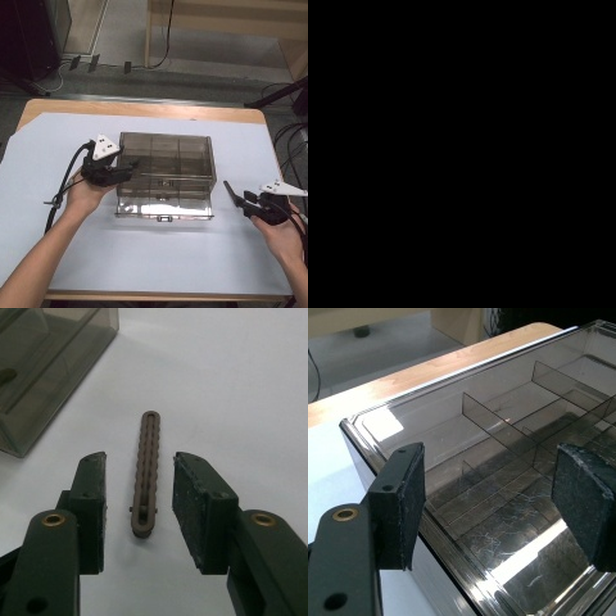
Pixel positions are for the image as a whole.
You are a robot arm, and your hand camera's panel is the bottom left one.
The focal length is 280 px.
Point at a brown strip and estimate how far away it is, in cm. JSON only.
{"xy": [145, 474], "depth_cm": 14.5}
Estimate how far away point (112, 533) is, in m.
0.136
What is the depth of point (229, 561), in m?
0.074
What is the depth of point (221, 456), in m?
0.156
